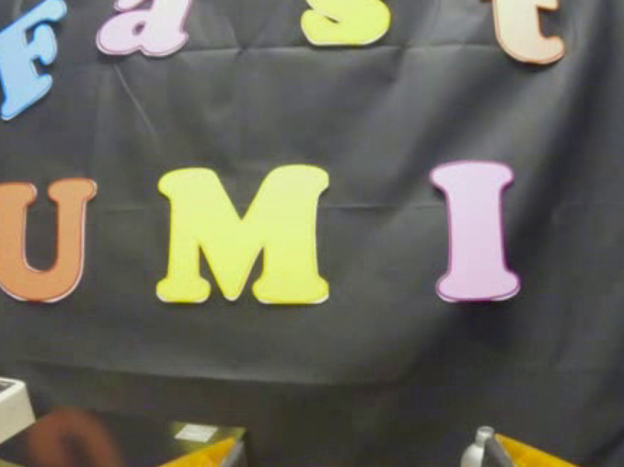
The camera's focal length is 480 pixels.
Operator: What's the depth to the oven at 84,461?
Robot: It's roughly 47.4 cm from the lens.
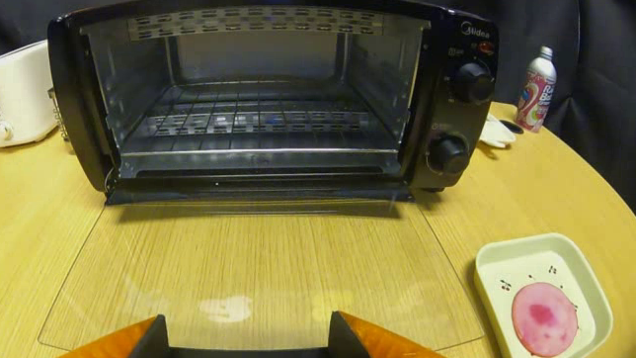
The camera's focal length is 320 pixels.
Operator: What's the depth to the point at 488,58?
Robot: It's roughly 18.9 cm from the lens.
